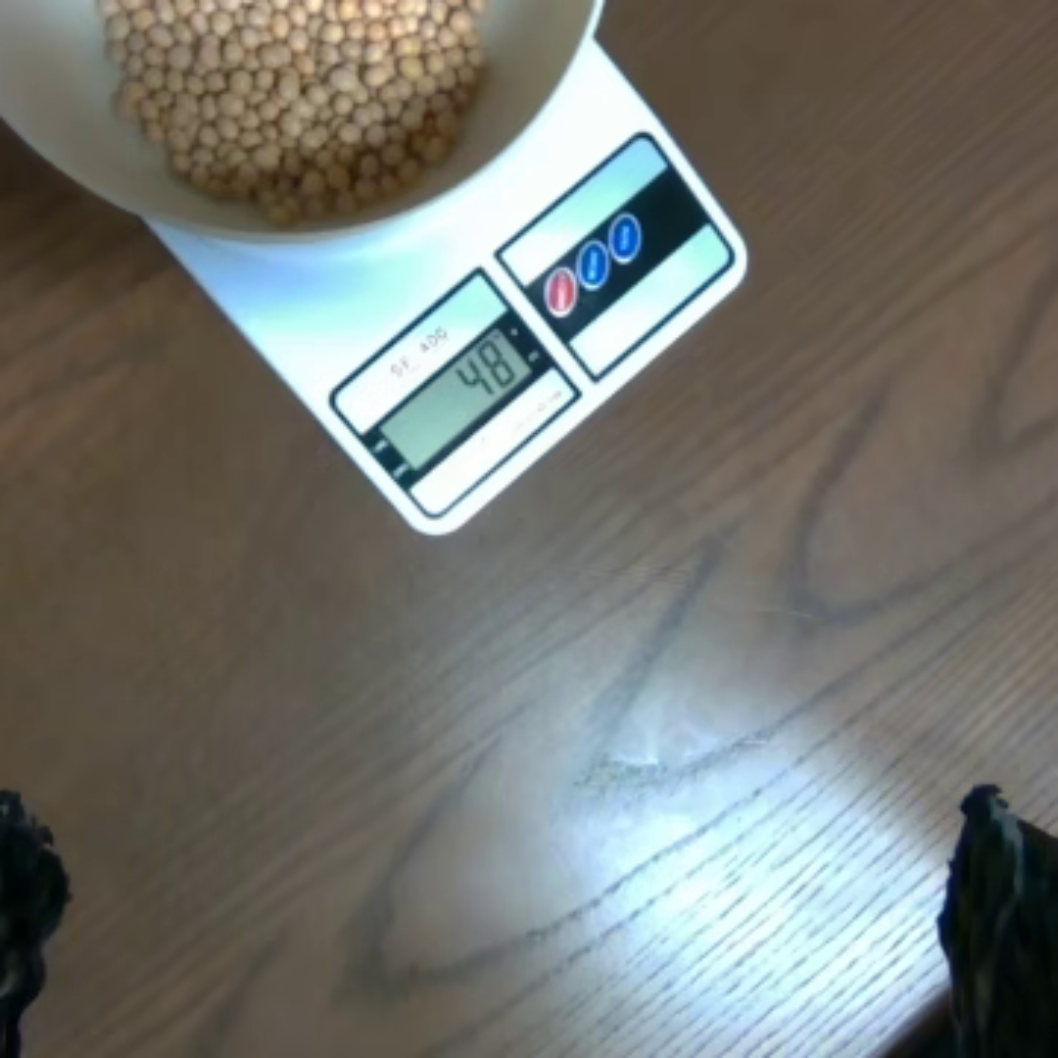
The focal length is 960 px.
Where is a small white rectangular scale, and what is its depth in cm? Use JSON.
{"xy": [454, 336], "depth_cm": 31.7}
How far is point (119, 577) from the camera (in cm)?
32.6
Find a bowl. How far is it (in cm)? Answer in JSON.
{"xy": [69, 77], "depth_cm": 26.2}
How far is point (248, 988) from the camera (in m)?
0.336
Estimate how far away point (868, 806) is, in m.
0.360
